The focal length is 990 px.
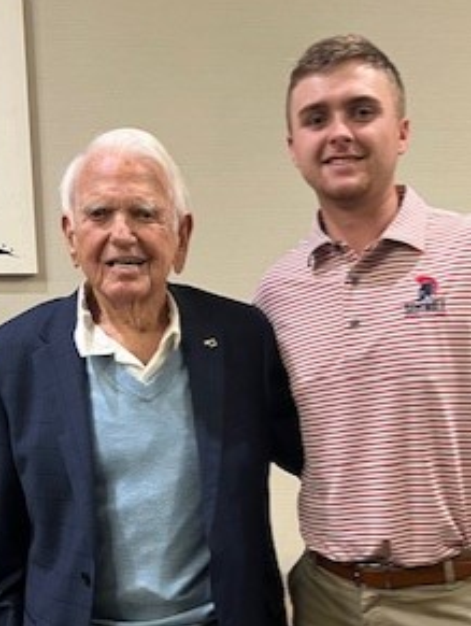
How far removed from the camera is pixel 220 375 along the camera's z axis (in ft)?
4.79

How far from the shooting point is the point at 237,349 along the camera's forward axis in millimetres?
1501

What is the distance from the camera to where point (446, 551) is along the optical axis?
4.63 ft

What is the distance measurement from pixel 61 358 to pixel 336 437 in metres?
0.42

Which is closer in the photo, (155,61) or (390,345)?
(390,345)

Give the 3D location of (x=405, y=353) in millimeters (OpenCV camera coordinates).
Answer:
(243, 60, 1422)

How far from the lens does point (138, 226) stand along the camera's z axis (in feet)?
4.68

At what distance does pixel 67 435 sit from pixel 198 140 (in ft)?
6.06

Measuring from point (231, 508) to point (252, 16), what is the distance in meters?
2.05

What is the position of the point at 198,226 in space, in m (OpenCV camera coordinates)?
(-0.11, -0.26, 3.15)

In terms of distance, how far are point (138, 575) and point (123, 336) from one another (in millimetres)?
352

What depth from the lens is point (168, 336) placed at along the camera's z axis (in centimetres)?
147

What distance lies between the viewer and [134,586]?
1.42 metres

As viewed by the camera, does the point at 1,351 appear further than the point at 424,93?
No

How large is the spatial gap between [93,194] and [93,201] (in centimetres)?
1

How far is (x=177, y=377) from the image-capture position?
146 centimetres

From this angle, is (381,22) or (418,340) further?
(381,22)

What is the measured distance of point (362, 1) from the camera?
3163 mm

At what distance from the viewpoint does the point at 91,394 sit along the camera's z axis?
1439mm

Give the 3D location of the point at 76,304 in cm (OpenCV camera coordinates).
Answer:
(-24, -1, 150)

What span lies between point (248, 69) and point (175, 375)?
1848 millimetres
